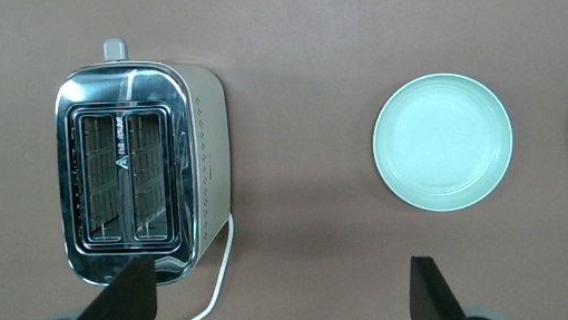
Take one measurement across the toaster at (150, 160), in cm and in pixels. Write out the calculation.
Actual span ≈ 20.9 cm
Opposite edges: (58, 165), (229, 157)
Span in the image = sqrt((229 - 58)^2 + (165 - 157)^2) = 171 px
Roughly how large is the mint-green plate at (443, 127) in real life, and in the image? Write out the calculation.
Actual span ≈ 19.8 cm
Opposite edges: (373, 142), (511, 142)
Span in the image = 511 - 373 = 138 px
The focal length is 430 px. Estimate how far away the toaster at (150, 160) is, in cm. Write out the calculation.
Depth = focal length * actual span / span in the image = 430 * 20.9 / 171 = 52.6 cm
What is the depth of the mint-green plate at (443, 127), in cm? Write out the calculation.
Depth = focal length * actual span / span in the image = 430 * 19.8 / 138 = 61.7 cm
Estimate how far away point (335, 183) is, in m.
0.644
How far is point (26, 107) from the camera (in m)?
0.653
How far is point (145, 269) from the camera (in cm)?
14.2
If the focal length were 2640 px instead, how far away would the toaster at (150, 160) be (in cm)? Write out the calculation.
Depth = focal length * actual span / span in the image = 2640 * 20.9 / 171 = 322.7 cm
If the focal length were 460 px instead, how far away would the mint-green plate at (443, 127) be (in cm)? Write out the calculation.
Depth = focal length * actual span / span in the image = 460 * 19.8 / 138 = 66.0 cm
